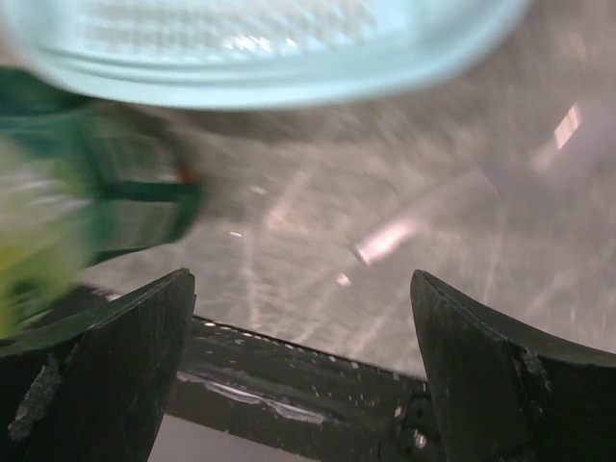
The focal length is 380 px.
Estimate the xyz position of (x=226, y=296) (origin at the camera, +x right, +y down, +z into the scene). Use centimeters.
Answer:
(-8.3, 6.4, 35.4)

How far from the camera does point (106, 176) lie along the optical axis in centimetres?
23.2

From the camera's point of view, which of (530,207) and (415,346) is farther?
(415,346)

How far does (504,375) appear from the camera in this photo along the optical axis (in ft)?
0.24

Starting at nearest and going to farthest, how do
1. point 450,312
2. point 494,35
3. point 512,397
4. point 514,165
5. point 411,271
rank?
point 512,397
point 450,312
point 494,35
point 514,165
point 411,271

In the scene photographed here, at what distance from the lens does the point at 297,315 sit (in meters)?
0.34

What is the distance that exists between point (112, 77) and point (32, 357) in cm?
20.8

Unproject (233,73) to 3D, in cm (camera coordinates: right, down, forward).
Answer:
(-4.5, -8.5, 20.7)

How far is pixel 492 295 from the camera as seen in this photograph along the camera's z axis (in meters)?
0.31

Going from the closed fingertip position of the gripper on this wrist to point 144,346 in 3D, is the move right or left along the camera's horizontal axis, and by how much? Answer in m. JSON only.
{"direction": "left", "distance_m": 0.043}

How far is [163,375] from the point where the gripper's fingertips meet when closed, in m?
0.06

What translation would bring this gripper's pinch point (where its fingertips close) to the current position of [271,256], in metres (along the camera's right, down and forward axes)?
(-0.033, 0.006, 0.188)

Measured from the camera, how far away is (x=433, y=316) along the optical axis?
0.392 ft

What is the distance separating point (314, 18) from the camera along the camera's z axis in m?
0.19

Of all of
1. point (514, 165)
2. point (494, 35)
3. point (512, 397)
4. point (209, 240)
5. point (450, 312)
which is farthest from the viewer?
point (209, 240)

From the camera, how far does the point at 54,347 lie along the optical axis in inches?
2.84

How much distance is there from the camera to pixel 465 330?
0.308 feet

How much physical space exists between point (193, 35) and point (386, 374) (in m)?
0.30

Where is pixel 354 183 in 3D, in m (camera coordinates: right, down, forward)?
(0.032, -0.037, 0.309)

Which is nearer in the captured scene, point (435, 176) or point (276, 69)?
point (276, 69)

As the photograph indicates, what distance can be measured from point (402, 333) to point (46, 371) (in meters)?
0.30

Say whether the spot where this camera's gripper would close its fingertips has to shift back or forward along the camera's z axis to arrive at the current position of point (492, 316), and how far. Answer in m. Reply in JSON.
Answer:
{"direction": "back", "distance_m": 0.054}

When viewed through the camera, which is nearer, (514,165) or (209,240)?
(514,165)

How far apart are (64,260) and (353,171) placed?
0.678ft

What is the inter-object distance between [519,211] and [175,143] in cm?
29.0

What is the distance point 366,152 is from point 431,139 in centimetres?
5.1

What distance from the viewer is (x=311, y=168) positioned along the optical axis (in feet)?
1.03
